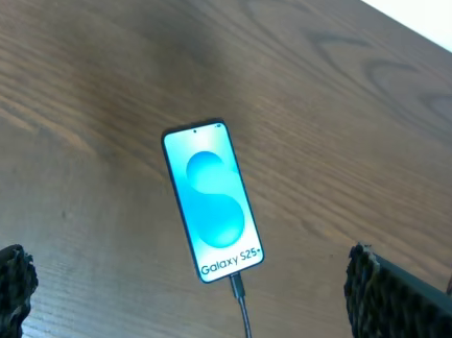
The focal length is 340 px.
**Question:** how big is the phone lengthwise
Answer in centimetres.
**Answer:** 16.2 centimetres

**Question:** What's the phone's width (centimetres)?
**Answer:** 7.4 centimetres

